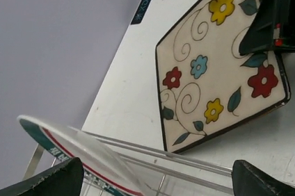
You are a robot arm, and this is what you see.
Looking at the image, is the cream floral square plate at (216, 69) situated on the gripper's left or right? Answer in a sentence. The answer is right.
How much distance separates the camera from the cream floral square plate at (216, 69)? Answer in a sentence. The camera is 36.7 centimetres from the cream floral square plate at (216, 69).
